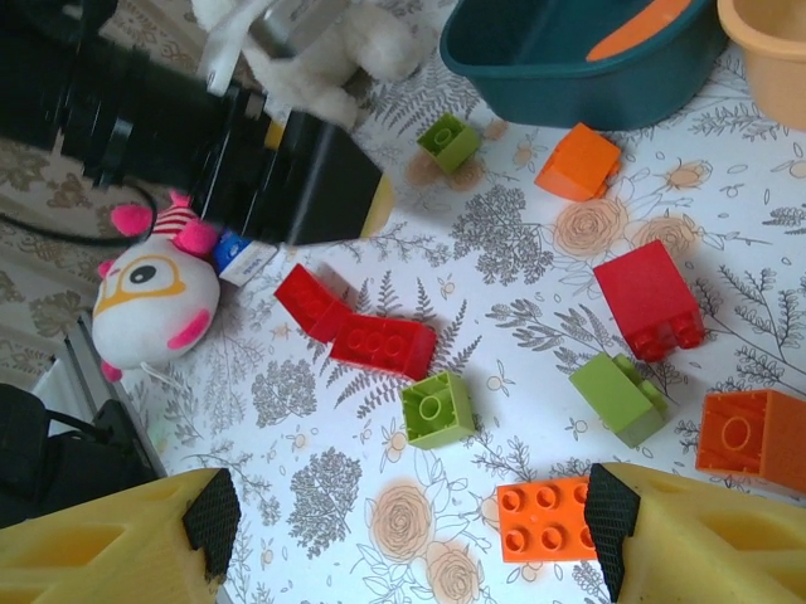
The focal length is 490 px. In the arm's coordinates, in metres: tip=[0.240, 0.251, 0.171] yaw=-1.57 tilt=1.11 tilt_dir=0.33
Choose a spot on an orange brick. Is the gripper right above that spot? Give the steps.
Orange brick: at (542, 515)
Where the gripper would land: (616, 552)
Offset right in the image ≈ -0.023 m
Offset up in the image ≈ 0.014 m
Image right, in the arm's axes = (cos(yaw), sin(yaw)) = (cos(-1.57), sin(-1.57)) = (0.001, -1.000)
Image up, in the arm's axes = (-sin(yaw), cos(yaw)) = (1.000, 0.001)
Move = offset right × image right + offset up × image up = -0.023 × (0.001, -1.000) + 0.014 × (1.000, 0.001) = (0.014, 0.023) m
Goal = tip + move = (0.240, 0.251) + (0.014, 0.023) = (0.254, 0.274) m
Distance to move = √(0.014² + 0.023²) = 0.027 m
Lined up (within 0.02 m)? 0.027 ≥ 0.02, so no
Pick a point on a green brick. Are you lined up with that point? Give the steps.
Green brick: at (448, 141)
Where the gripper would land: (616, 552)
Offset right in the image ≈ -0.046 m
Offset up in the image ≈ 0.260 m
Image right, in the arm's axes = (cos(yaw), sin(yaw)) = (cos(-1.57), sin(-1.57)) = (0.001, -1.000)
Image up, in the arm's axes = (-sin(yaw), cos(yaw)) = (1.000, 0.001)
Move = offset right × image right + offset up × image up = -0.046 × (0.001, -1.000) + 0.260 × (1.000, 0.001) = (0.260, 0.046) m
Goal = tip + move = (0.240, 0.251) + (0.260, 0.046) = (0.500, 0.297) m
Distance to move = √(0.260² + 0.046²) = 0.264 m
Lined up (within 0.02 m)? 0.264 ≥ 0.02, so no
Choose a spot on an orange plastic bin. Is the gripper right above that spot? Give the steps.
Orange plastic bin: at (782, 68)
Where the gripper would land: (616, 552)
Offset right in the image ≈ 0.118 m
Offset up in the image ≈ 0.164 m
Image right, in the arm's axes = (cos(yaw), sin(yaw)) = (cos(-1.57), sin(-1.57)) = (0.001, -1.000)
Image up, in the arm's axes = (-sin(yaw), cos(yaw)) = (1.000, 0.001)
Move = offset right × image right + offset up × image up = 0.118 × (0.001, -1.000) + 0.164 × (1.000, 0.001) = (0.164, -0.118) m
Goal = tip + move = (0.240, 0.251) + (0.164, -0.118) = (0.404, 0.133) m
Distance to move = √(0.164² + (-0.118)²) = 0.202 m
Lined up (within 0.02 m)? 0.202 ≥ 0.02, so no
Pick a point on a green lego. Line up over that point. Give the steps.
Green lego: at (627, 403)
Where the gripper would land: (616, 552)
Offset right in the image ≈ 0.024 m
Offset up in the image ≈ 0.050 m
Image right, in the arm's axes = (cos(yaw), sin(yaw)) = (cos(-1.57), sin(-1.57)) = (0.001, -1.000)
Image up, in the arm's axes = (-sin(yaw), cos(yaw)) = (1.000, 0.001)
Move = offset right × image right + offset up × image up = 0.024 × (0.001, -1.000) + 0.050 × (1.000, 0.001) = (0.050, -0.024) m
Goal = tip + move = (0.240, 0.251) + (0.050, -0.024) = (0.290, 0.227) m
Distance to move = √(0.050² + (-0.024)²) = 0.055 m
Lined up before the move (within 0.02 m)? 0.055 ≥ 0.02, so no
